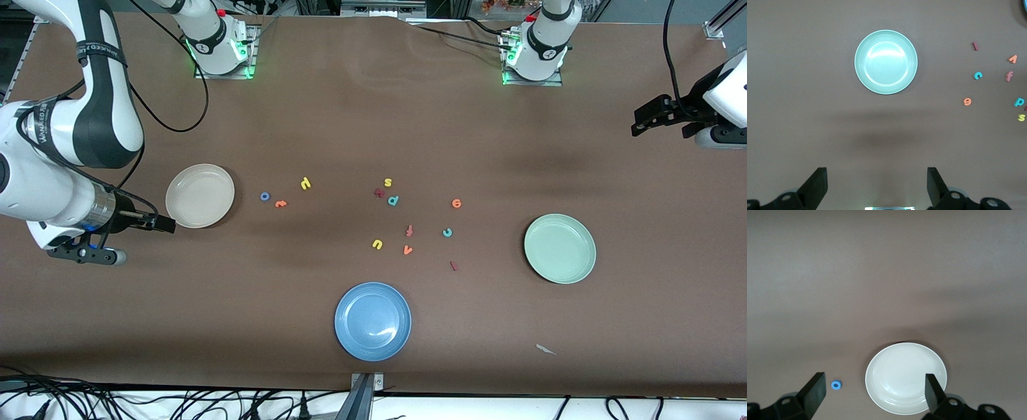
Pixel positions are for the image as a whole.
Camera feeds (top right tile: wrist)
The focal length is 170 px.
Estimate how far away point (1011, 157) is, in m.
0.621
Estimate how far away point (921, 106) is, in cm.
58.1
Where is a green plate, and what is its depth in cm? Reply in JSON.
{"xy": [886, 61], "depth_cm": 54.4}
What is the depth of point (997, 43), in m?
0.547
